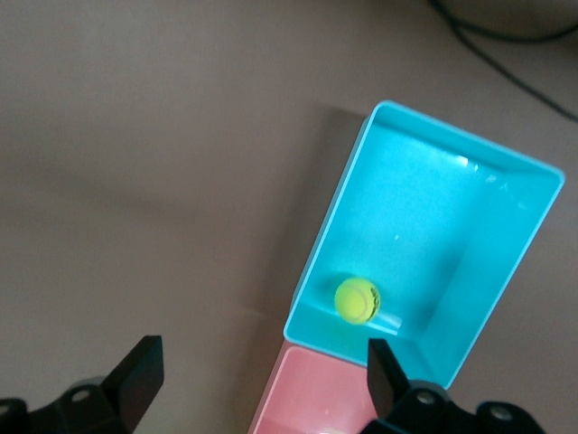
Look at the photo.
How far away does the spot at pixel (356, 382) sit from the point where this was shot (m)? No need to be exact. about 0.58 meters
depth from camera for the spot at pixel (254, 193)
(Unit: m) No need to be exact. about 0.52 meters
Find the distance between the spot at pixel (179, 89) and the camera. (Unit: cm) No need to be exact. about 48 centimeters
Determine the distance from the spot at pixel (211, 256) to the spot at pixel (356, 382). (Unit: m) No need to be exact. about 0.32 meters
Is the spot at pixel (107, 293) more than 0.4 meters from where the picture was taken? yes
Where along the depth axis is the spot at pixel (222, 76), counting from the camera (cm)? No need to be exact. about 48 centimeters
